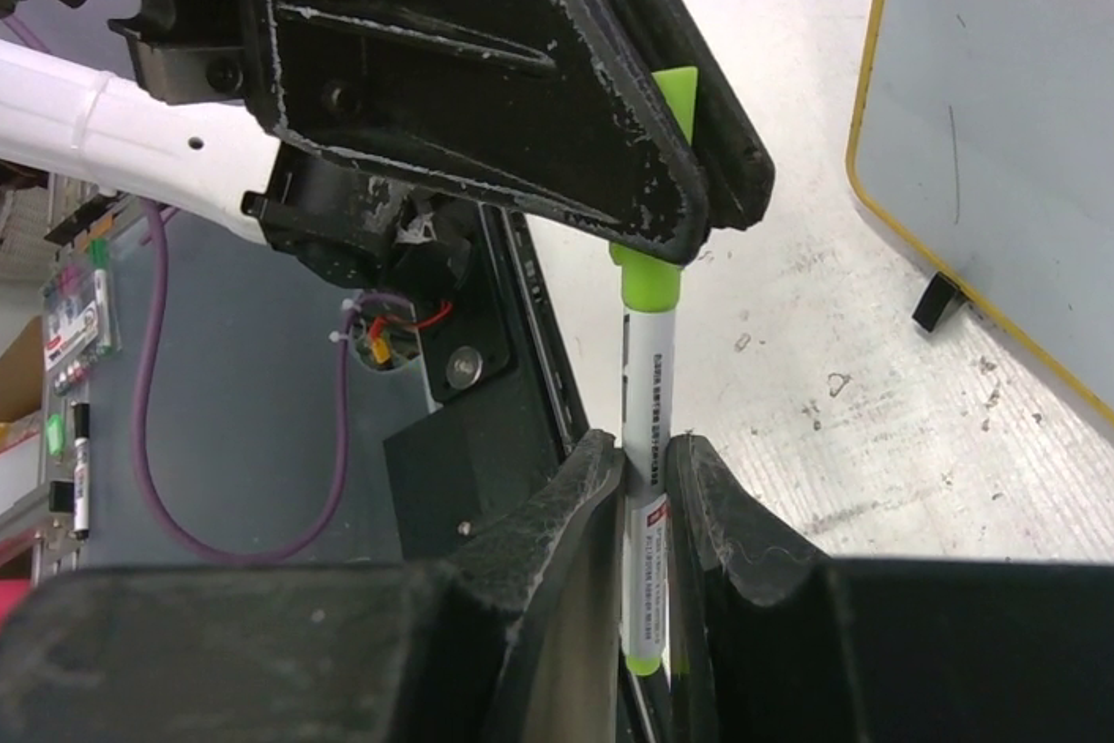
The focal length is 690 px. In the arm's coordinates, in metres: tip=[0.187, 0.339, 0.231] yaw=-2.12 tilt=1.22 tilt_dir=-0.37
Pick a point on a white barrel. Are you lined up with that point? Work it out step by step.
White barrel: at (647, 380)
Spot straight below the gripper: (847, 522)
Gap right in the picture: about 0.008 m, ignoring height (the point only appears left of the landing spot because of the viewpoint)
Gap up in the picture: about 0.010 m
Picture right, in the arm's axes = (cos(yaw), sin(yaw)) = (cos(-2.12), sin(-2.12)) = (-0.522, -0.853)
Picture up, in the arm's axes = (-sin(yaw), cos(yaw)) = (0.853, -0.522)
Move = gap right * picture right + gap up * picture up = 0.008 * (-0.522, -0.853) + 0.010 * (0.853, -0.522) = (0.004, -0.012) m
Goal = tip + move = (0.187, 0.339) + (0.004, -0.012) = (0.191, 0.327) m
Length of the move = sqrt(0.004^2 + (-0.012)^2) = 0.013 m
Lined up (within 0.02 m)? 0.013 < 0.02, so yes
